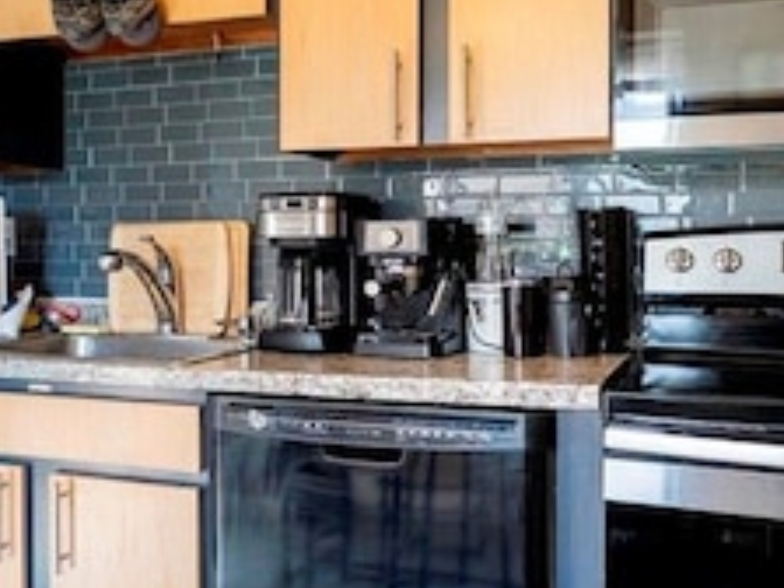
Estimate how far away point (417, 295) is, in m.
2.322
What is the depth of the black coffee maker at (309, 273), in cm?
231.8
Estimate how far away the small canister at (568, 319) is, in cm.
214.1
